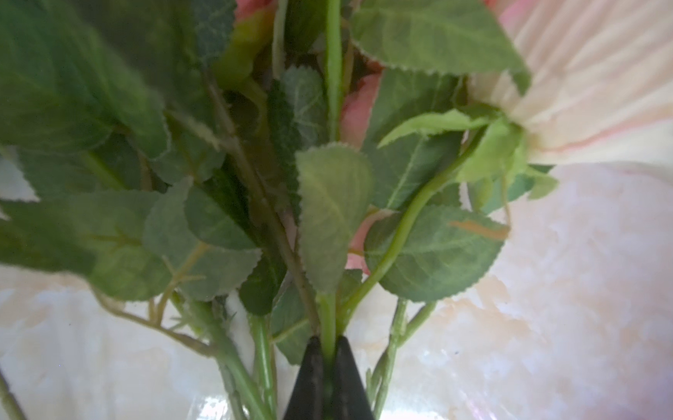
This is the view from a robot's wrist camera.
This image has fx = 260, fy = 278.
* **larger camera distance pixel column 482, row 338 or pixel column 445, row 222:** Pixel column 482, row 338
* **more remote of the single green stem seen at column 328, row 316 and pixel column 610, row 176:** Pixel column 610, row 176
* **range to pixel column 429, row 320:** 144 mm
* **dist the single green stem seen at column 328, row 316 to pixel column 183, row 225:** 51 mm
